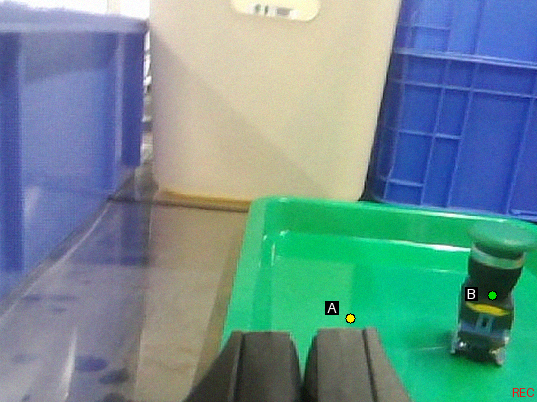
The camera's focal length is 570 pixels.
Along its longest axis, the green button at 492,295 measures 80 mm.
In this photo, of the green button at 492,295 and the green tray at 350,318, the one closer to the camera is the green button.
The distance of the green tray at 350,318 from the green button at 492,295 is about 91 mm.
